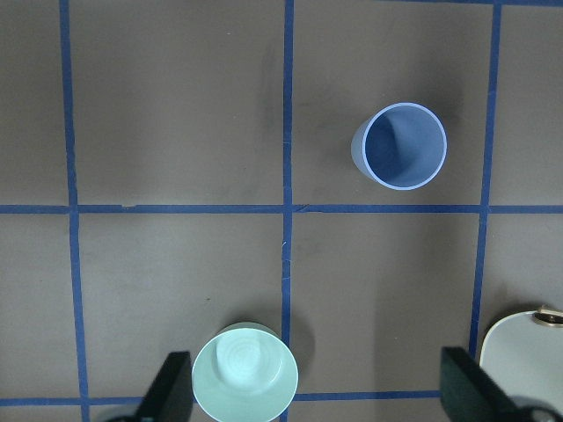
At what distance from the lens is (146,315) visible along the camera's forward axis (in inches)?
19.22

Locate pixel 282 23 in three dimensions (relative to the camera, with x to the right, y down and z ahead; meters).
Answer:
(-0.001, -0.207, 0.450)

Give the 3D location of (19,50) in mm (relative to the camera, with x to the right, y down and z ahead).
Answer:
(-285, -174, 440)

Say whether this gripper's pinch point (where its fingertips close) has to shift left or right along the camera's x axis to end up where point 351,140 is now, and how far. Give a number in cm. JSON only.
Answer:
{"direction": "right", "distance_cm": 6.7}

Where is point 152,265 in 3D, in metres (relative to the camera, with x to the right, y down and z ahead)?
(-0.153, 0.063, 0.480)

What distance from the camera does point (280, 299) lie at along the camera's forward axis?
494 millimetres

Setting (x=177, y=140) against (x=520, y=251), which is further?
(x=520, y=251)

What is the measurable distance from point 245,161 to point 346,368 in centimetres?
28.5

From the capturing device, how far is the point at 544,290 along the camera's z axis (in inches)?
20.09

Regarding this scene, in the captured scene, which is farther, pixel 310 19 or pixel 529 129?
pixel 529 129

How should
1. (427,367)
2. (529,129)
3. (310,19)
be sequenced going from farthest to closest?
(427,367), (529,129), (310,19)

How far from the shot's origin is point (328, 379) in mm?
512

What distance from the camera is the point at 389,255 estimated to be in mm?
494

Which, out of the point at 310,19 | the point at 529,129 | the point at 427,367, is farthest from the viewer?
the point at 427,367

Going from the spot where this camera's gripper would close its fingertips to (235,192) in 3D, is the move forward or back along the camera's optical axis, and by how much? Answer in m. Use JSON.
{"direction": "forward", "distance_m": 0.313}

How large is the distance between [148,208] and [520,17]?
47.8cm

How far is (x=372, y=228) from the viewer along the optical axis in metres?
0.488

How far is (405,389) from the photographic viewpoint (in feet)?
1.705

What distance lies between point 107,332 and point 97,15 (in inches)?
14.19

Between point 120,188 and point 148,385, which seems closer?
point 120,188

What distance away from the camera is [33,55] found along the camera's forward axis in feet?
1.449

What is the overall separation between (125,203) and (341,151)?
0.256 metres

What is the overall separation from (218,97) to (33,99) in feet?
0.663

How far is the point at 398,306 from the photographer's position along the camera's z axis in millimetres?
503

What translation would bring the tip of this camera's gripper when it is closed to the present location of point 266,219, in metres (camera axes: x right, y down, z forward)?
(-0.031, -0.048, 0.320)

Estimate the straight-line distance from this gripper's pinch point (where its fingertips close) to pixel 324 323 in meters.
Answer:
0.353

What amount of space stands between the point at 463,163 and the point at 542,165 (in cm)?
9.8
